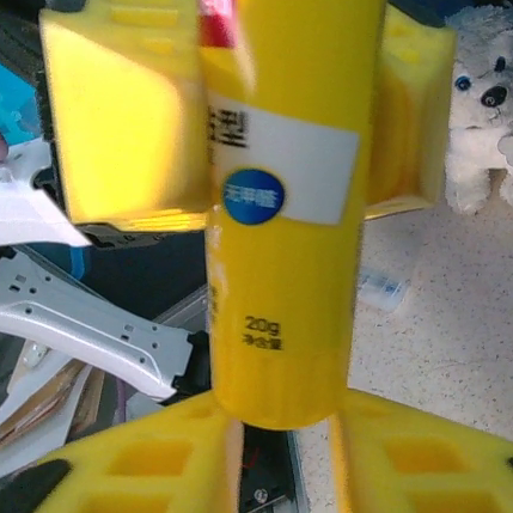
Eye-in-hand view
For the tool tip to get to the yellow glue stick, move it 0 cm to the right, 7 cm up and 1 cm back.
